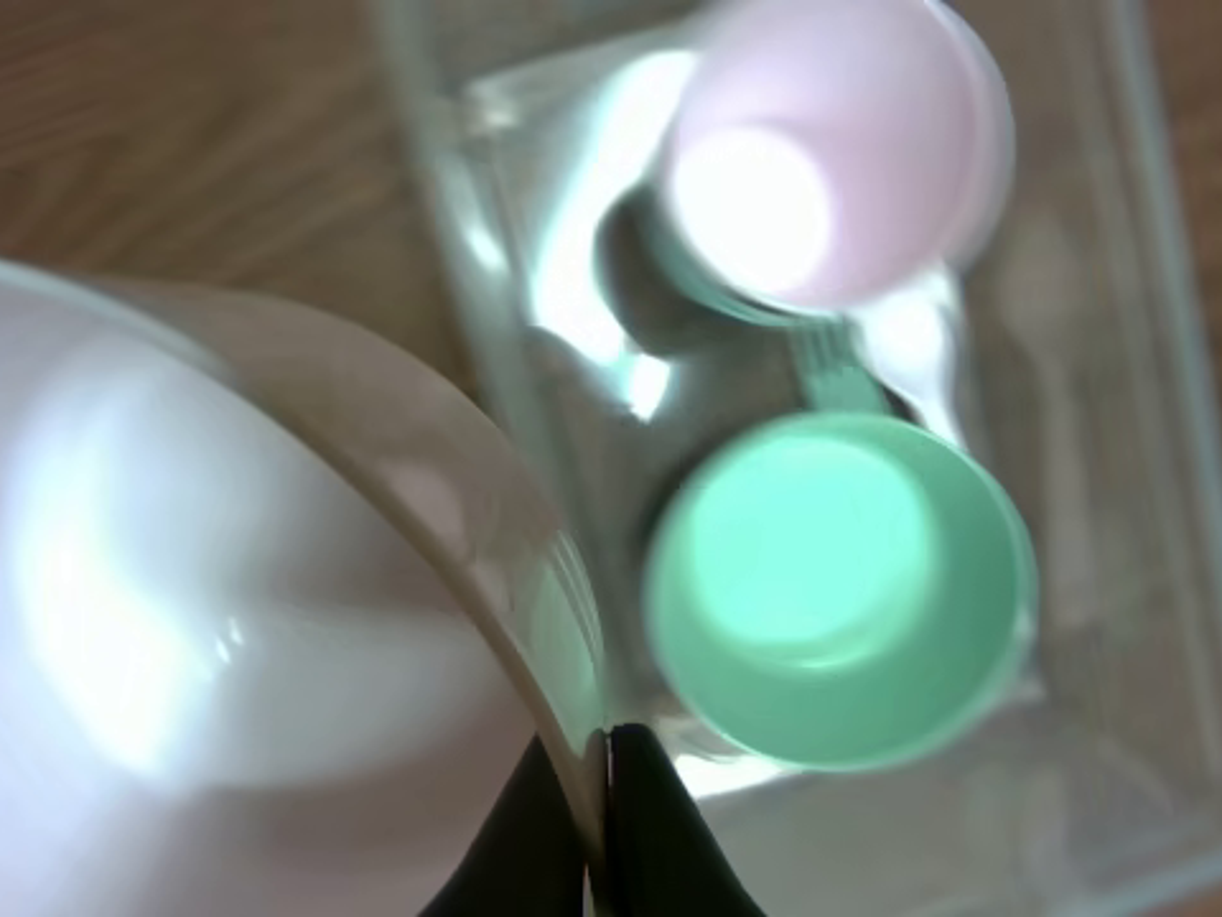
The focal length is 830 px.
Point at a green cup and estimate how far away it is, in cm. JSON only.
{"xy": [838, 576], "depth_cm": 30.5}
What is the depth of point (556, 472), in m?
0.32
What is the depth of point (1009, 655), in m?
0.26
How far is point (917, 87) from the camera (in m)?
0.18
